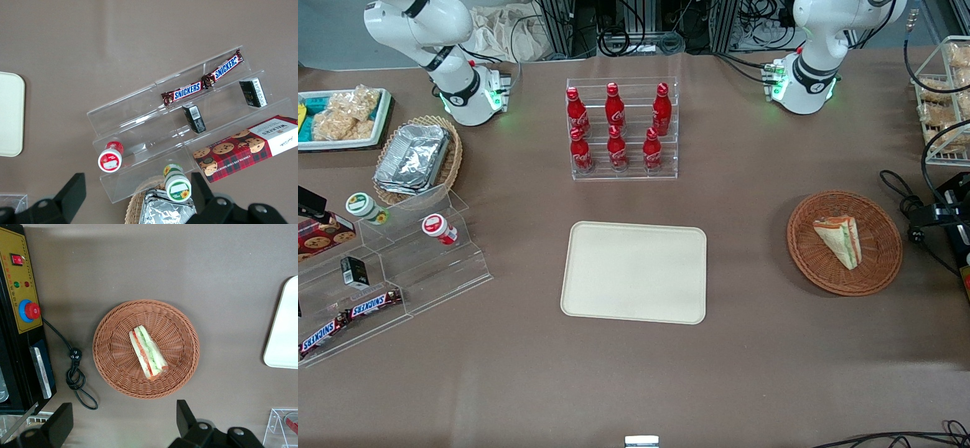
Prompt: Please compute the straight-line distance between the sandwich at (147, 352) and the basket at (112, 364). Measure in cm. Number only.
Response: 14.9

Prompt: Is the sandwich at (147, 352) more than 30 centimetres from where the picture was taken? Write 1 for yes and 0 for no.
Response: 1

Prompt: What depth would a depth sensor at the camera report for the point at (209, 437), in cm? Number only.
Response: 9.9

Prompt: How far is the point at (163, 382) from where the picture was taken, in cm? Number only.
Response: 55.6

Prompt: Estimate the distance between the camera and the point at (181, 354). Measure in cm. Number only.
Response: 53.7

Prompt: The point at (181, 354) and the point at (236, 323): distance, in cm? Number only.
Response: 18.1

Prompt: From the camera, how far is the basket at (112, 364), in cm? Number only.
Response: 54.8

